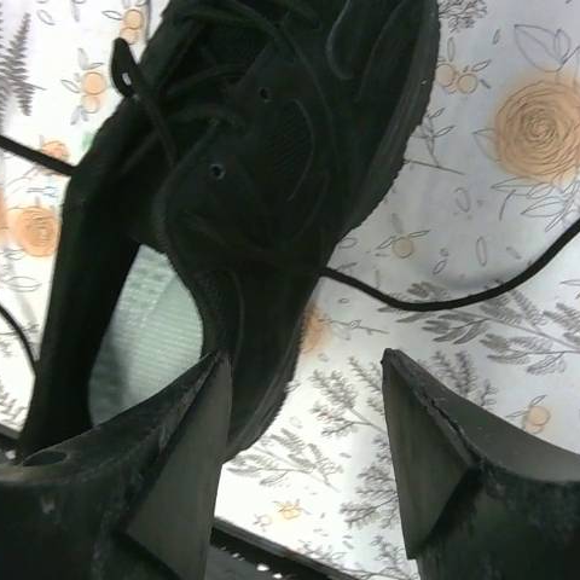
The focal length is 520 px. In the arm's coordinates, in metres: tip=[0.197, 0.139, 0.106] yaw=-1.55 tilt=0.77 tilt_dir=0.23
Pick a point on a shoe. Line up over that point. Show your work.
Shoe: pixel (244, 157)
Going straight down, the gripper lands at: (351, 307)
Offset right in the picture ≈ -0.021 m
Offset up in the picture ≈ 0.058 m
Picture right, in the arm's axes = (cos(yaw), sin(yaw)) = (cos(-1.55), sin(-1.55)) = (0.021, -1.000)
Picture up, in the arm's axes = (-sin(yaw), cos(yaw)) = (1.000, 0.021)
Move = offset right × picture right + offset up × picture up = -0.021 × (0.021, -1.000) + 0.058 × (1.000, 0.021) = (0.058, 0.022) m
Target = tip + move = (0.197, 0.139) + (0.058, 0.022) = (0.255, 0.161) m
Distance to move = √(0.058² + 0.022²) = 0.062 m
Lined up before moving (within 0.02 m)? 0.062 ≥ 0.02, so no
